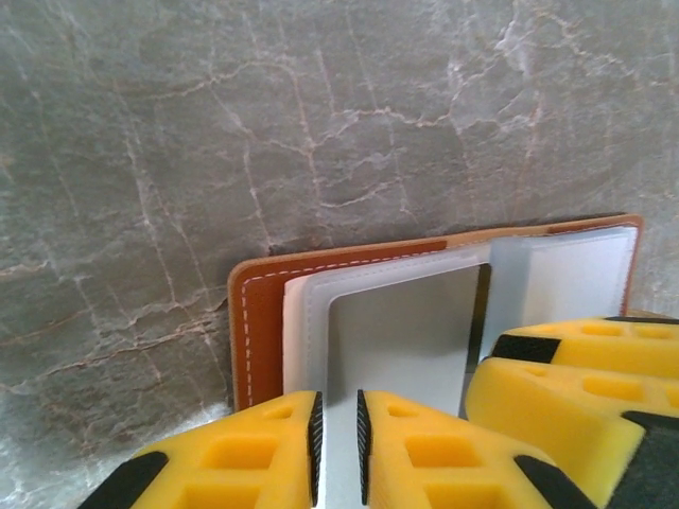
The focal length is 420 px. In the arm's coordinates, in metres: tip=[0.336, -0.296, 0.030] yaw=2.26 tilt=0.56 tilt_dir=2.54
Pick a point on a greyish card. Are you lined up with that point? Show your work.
Greyish card: at (408, 334)
Where the gripper would land: (327, 396)
Offset right in the picture ≈ 0.024 m
Offset up in the picture ≈ 0.009 m
Picture right, in the arm's axes = (cos(yaw), sin(yaw)) = (cos(2.26), sin(2.26)) = (-0.636, 0.772)
Picture up, in the arm's axes = (-sin(yaw), cos(yaw)) = (-0.772, -0.636)
Move = offset right × picture right + offset up × picture up = 0.024 × (-0.636, 0.772) + 0.009 × (-0.772, -0.636) = (-0.022, 0.013) m
New position = tip + move = (0.336, -0.296) + (-0.022, 0.013) = (0.314, -0.283) m
Length of the move = √((-0.022)² + 0.013²) = 0.026 m
Lined up (within 0.02 m)? 0.026 ≥ 0.02, so no
